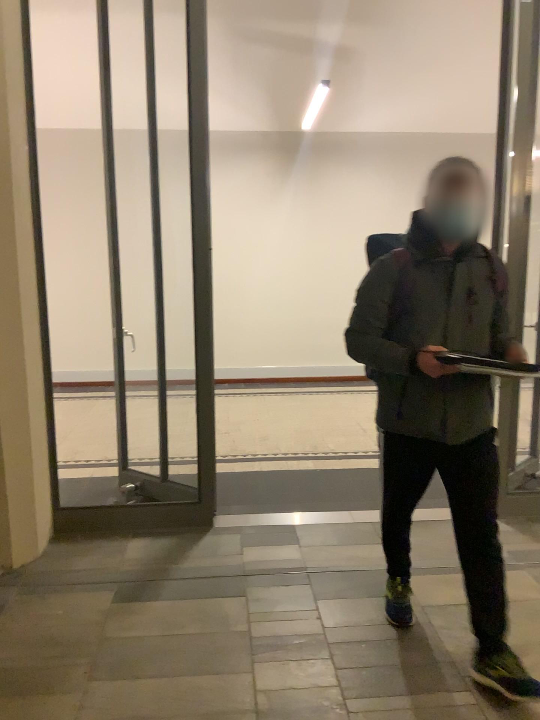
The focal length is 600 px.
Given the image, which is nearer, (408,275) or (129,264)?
(408,275)

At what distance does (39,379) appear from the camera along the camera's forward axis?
3096mm

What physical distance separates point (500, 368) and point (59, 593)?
2130mm

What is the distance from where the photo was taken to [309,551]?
3.10m

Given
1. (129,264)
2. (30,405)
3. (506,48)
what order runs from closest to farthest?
(30,405) → (506,48) → (129,264)

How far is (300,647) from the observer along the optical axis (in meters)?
2.34

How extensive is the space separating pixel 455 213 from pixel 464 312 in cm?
35

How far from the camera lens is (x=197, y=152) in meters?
3.25

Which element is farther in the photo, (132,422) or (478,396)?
(132,422)

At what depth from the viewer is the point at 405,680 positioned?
7.07 feet

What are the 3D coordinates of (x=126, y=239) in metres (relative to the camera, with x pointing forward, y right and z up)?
(4.66, -1.11, 0.88)

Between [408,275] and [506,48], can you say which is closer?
[408,275]

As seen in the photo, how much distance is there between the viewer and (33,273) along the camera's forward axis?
304 cm

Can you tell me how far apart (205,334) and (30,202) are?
3.63 ft

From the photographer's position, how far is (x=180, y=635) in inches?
94.6

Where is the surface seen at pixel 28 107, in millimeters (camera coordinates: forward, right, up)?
(2883, -1158, 1179)

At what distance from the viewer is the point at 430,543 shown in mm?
3133

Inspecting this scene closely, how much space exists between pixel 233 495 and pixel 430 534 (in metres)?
1.27

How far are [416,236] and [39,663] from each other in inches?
82.9

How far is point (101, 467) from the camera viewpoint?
14.2 feet

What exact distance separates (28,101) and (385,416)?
2239mm

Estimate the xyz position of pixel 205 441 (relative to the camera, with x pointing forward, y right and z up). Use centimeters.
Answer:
(339, -36, -51)

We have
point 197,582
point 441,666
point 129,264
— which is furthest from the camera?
point 129,264
